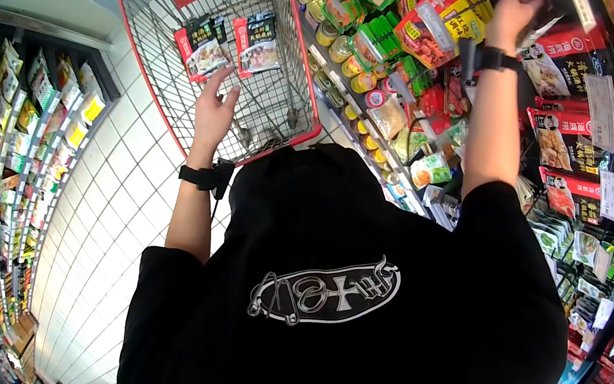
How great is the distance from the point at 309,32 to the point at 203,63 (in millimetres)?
427

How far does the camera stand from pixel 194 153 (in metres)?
0.379

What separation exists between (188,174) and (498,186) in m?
0.459

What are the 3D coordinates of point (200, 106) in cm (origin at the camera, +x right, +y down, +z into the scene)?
(-17.8, -13.5, 38.1)

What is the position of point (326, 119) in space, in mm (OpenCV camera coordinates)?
(109, -416, 1427)

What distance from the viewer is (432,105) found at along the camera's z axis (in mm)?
711

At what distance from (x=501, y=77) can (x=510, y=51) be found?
0.151ft

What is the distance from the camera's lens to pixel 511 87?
255 millimetres

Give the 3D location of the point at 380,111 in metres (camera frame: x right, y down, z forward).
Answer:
(0.294, -0.323, 0.968)

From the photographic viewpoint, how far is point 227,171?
17.18 inches

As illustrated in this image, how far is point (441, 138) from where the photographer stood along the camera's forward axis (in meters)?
0.992

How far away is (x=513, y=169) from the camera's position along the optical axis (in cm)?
27.6

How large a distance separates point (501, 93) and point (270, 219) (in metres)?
0.365

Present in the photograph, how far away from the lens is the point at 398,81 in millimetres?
640

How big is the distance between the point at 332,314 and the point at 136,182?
62.91 inches

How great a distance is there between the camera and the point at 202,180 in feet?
1.259

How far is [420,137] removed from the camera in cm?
96.4
